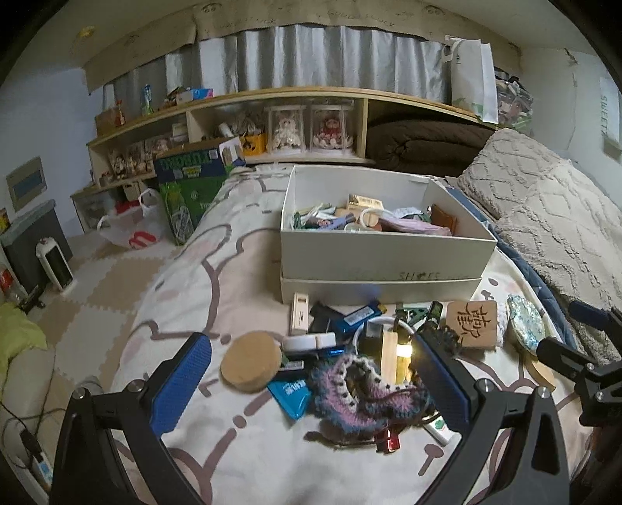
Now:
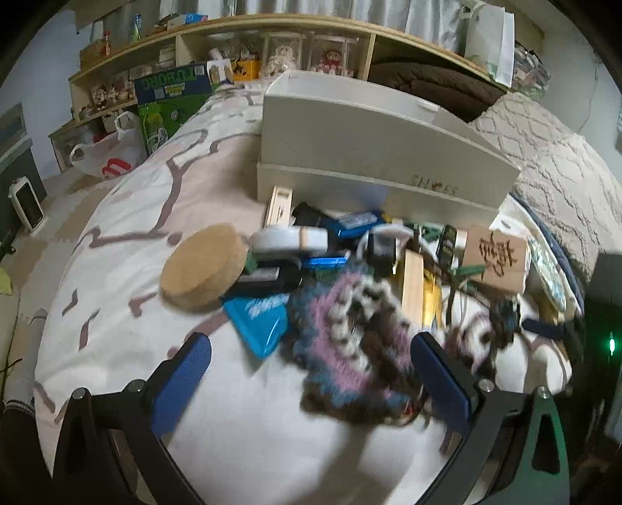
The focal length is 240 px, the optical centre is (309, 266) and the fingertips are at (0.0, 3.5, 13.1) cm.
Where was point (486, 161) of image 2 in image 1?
[463, 247]
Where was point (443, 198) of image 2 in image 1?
[428, 282]
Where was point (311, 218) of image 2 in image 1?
[324, 320]
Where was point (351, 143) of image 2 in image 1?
[349, 260]
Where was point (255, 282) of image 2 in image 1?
[288, 370]
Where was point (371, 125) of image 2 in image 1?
[363, 246]
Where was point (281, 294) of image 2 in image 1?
[305, 376]
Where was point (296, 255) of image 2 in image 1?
[314, 351]
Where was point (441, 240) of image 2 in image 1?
[427, 317]
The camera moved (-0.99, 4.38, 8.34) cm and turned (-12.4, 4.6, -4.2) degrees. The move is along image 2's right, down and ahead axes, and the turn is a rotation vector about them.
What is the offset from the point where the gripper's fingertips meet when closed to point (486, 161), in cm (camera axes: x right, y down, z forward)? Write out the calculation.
Match in image 1: (463, 247)
Lens distortion: too large to triangulate
Depth by eye ≈ 18.6 cm
Right of the camera ≈ 19.1 cm
Down from the camera ≈ -11.3 cm
Offset = (right, down, depth) - fingertips = (19.1, -11.3, 18.6) - (0.0, 3.5, 13.1) = (19.1, -14.8, 5.5) cm
Between the fingers? no
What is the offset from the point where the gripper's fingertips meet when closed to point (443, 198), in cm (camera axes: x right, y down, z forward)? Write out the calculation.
Match in image 1: (428, 282)
Lens distortion: too large to triangulate
Depth by eye ≈ 22.5 cm
Right of the camera ≈ 14.8 cm
Down from the camera ≈ -7.5 cm
Offset = (right, down, depth) - fingertips = (14.8, -7.5, 22.5) - (0.0, 3.5, 13.1) = (14.8, -11.0, 9.4) cm
Between the fingers? no
